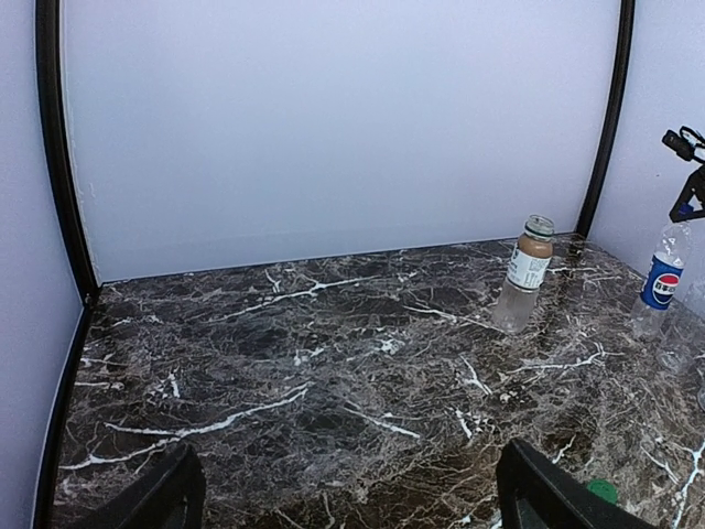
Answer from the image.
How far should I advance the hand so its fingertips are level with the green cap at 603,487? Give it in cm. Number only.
9.5
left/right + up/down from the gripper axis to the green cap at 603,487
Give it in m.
0.255 right; 0.223 down
